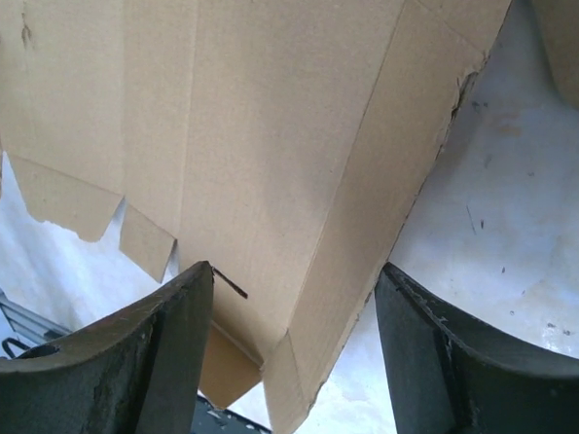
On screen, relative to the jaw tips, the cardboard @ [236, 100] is higher.
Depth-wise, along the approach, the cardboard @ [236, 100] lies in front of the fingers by 7.5 cm.
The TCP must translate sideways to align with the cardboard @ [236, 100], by 2.6 cm to the left.
